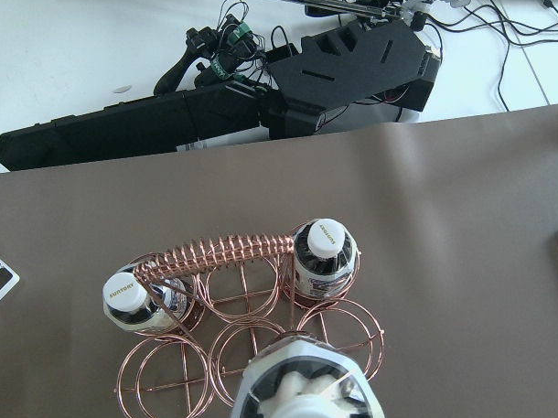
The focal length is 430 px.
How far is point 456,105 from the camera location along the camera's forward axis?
0.787 m

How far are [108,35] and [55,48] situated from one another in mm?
108

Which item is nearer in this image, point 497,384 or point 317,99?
point 497,384

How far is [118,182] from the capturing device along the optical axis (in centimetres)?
61.1

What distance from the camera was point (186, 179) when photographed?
612 mm

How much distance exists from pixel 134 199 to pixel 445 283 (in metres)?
0.436

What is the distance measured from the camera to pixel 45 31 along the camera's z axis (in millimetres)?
875

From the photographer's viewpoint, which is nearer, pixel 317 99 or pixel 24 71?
pixel 317 99

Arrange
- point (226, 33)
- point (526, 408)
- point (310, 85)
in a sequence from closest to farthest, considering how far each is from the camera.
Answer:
point (526, 408) < point (310, 85) < point (226, 33)

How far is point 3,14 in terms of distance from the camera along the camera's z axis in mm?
897

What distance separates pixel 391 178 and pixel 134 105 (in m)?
0.382

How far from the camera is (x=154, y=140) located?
0.681 metres

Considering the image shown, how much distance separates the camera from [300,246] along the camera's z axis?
382 mm

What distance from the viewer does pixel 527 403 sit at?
0.493 m

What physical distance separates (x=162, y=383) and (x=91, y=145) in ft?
1.202

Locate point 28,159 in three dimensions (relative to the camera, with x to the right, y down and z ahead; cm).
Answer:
(-38.0, -7.5, 64.4)

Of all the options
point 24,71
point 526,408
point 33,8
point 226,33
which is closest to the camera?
point 526,408

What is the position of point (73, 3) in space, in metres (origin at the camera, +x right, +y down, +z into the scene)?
(-0.439, -0.440, 0.906)

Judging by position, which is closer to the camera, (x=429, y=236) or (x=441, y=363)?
(x=441, y=363)

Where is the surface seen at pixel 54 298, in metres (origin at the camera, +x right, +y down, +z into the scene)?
(-0.289, 0.116, 0.546)

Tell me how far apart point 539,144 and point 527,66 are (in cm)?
28.6

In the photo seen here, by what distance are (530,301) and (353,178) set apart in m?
0.275

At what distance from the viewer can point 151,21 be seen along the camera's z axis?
2.903 ft
